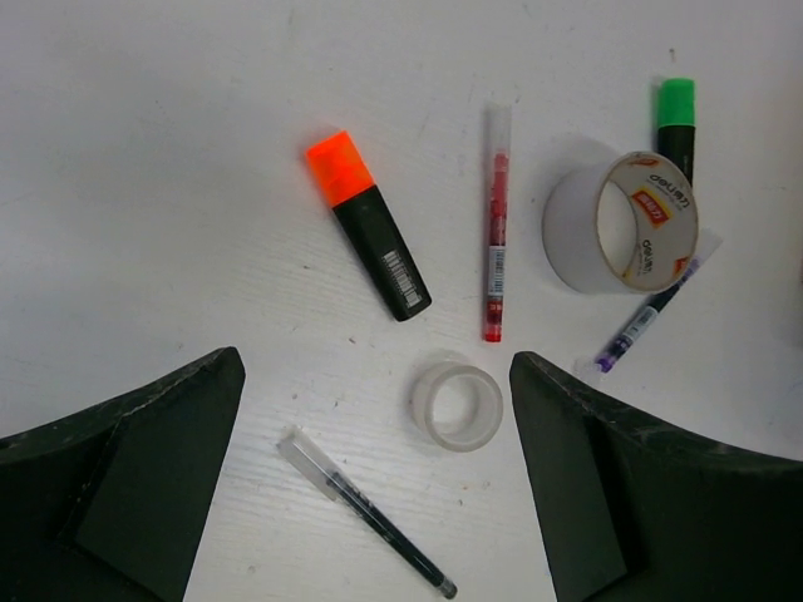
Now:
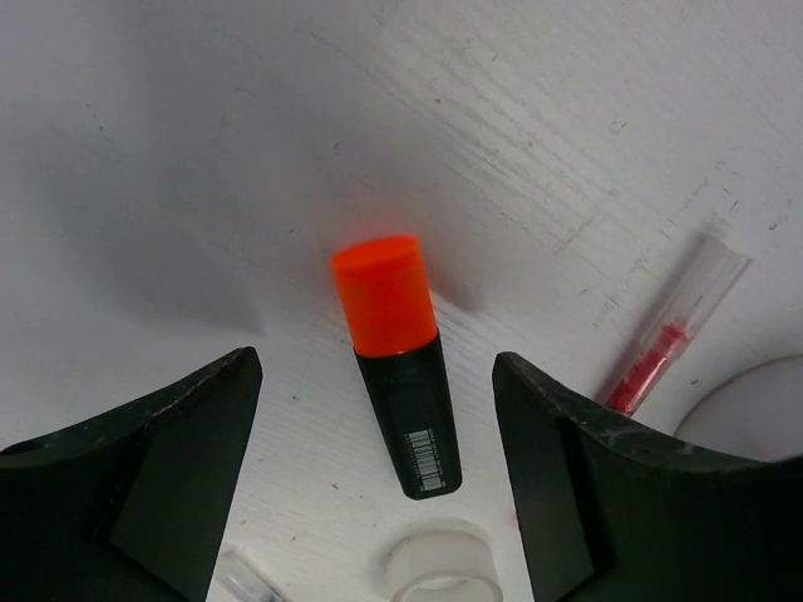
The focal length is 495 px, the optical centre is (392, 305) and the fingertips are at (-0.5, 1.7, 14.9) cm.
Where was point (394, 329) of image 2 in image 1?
[348, 179]
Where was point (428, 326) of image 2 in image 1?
[367, 176]
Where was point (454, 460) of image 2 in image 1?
[419, 278]
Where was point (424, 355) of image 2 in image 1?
[371, 194]
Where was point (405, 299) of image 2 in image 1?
[349, 162]
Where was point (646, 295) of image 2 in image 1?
[477, 150]
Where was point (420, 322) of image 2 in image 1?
[362, 174]
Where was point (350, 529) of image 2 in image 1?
[374, 380]
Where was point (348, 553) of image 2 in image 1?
[379, 408]
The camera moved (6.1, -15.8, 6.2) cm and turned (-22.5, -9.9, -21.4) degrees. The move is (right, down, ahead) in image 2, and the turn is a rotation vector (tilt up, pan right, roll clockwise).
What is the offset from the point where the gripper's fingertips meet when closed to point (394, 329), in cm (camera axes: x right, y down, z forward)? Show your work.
Same point in image 1: (348, 179)
Lens distortion: small
With the camera's turn undone = (348, 179) rotated by (22.5, 9.9, 21.4) degrees = (535, -55)
Disparity in y = -55 - 329 = -384 px
Pixels from centre = -55 - 305 = -360 px
Depth = (focal length × move down - pixels from centre × move ahead) / disparity = (495 × (-15.8) - (-360) × 6.2) / (-384) = (-7821 - (-2232)) / (-384) = -5589 / (-384) = 14.6 cm
Right of the camera = (x - centre x) × depth / focal length = (394 - 392) × 14.6 / 495 = 0.1 cm
Down from the camera = (y - centre y) × depth / focal length = (329 - 305) × 14.6 / 495 = 0.7 cm
From the fingertips = (right, down, depth) - fingertips = (0.1, 0.7, 14.6) - (-0.5, 1.7, 14.9) = (0.6, -1.0, -0.3) cm
Between the fingers? maybe
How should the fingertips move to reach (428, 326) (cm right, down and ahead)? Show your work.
Same point in image 1: (367, 176)
Lens distortion: small
With the camera's turn undone = (367, 176) rotated by (22.5, 9.9, 21.4) degrees = (558, -51)
Disparity in y = -51 - 326 = -377 px
Pixels from centre = -51 - 305 = -356 px
Depth = (focal length × move down - pixels from centre × move ahead) / disparity = (495 × (-15.8) - (-356) × 6.2) / (-377) = (-7821 - (-2207.2)) / (-377) = -5613.8 / (-377) = 14.9 cm
Right of the camera = (x - centre x) × depth / focal length = (428 - 392) × 14.9 / 495 = 1.1 cm
Down from the camera = (y - centre y) × depth / focal length = (326 - 305) × 14.9 / 495 = 0.6 cm
From the fingertips = (right, down, depth) - fingertips = (1.1, 0.6, 14.9) - (-0.5, 1.7, 14.9) = (1.6, -1.1, 0.0) cm
Between the fingers? maybe
